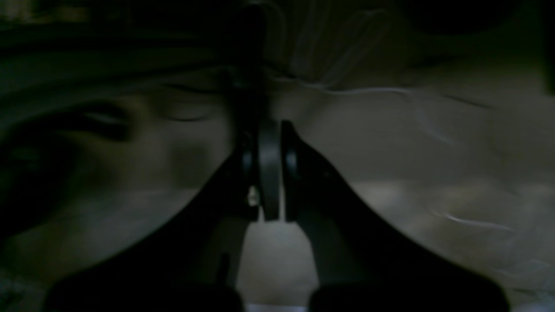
Tell me if point column 450, row 55 is beyond 220 mm from the camera.
A) No
B) Yes
B
Tell me if point column 429, row 236 is beyond 400 mm from the camera.
A) Yes
B) No
A
Tell me if point column 341, row 85 is beyond 2000 mm from the camera.
A) No
B) Yes
A
Tell me if point column 513, row 184 is beyond 500 mm from the camera.
A) Yes
B) No
A
Tell me if point column 276, row 81 is beyond 300 mm from the camera.
A) No
B) Yes
B
Tell me if point column 520, row 38 is beyond 300 mm from the camera.
A) Yes
B) No
A
